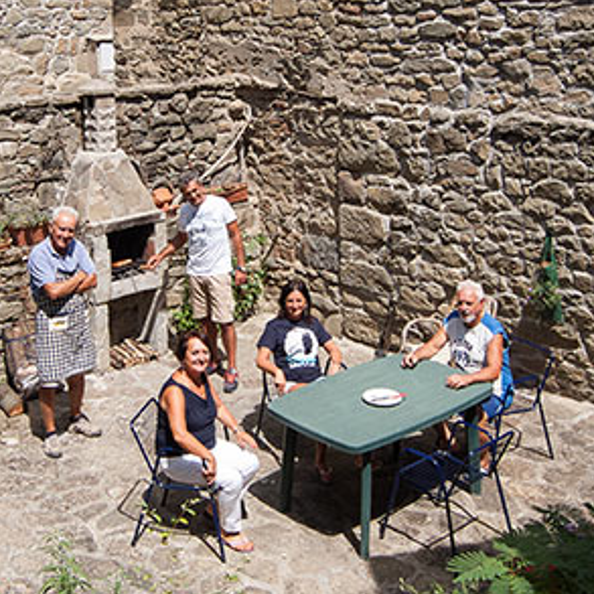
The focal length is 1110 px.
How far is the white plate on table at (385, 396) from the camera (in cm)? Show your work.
Edge pixels: (361, 397), (404, 397)
Actual size ≈ 26.5 cm
Apparent size = 404 − 361 = 43 px
Distance from the camera = focal length × actual size / apparent size = 1110 × 26.5 / 43 = 684.1 cm
